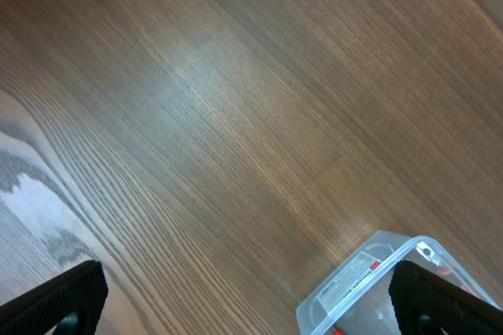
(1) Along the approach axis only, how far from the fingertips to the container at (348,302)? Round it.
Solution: ~0.14 m
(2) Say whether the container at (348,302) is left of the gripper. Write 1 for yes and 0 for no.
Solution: 0
